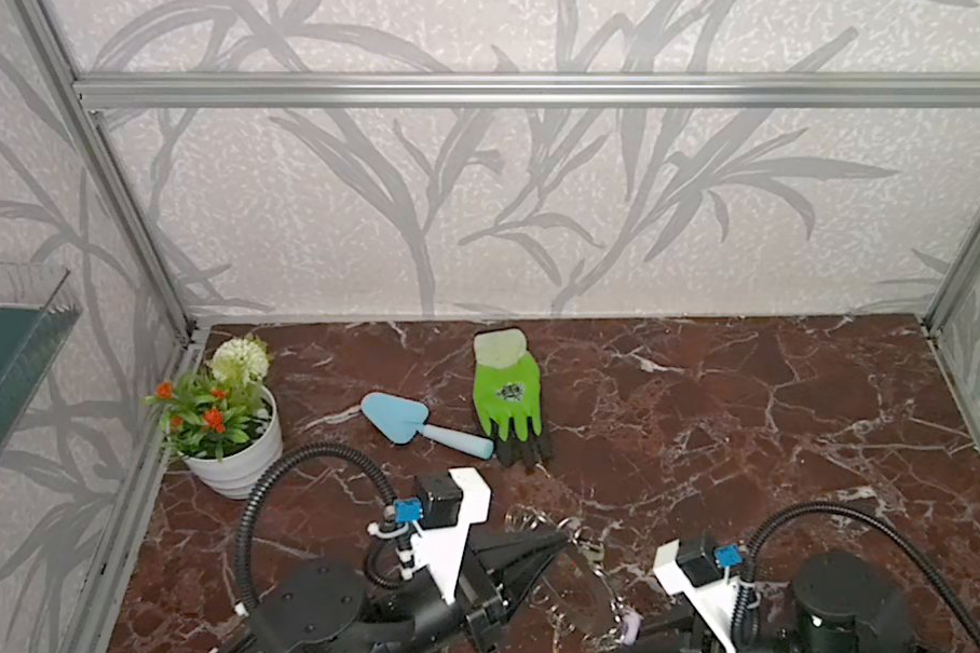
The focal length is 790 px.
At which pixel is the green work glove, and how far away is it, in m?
(507, 383), 1.138 m
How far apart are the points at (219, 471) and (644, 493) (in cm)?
53.2
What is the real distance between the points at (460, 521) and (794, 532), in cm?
60.3
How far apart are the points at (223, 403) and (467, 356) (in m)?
0.38
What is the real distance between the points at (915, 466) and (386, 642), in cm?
80.4
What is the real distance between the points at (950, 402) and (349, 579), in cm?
96.4
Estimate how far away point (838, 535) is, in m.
1.00
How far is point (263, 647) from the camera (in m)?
0.48
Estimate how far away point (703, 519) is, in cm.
101.5
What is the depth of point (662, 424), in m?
1.11
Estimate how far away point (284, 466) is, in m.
0.48
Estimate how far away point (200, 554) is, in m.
0.98
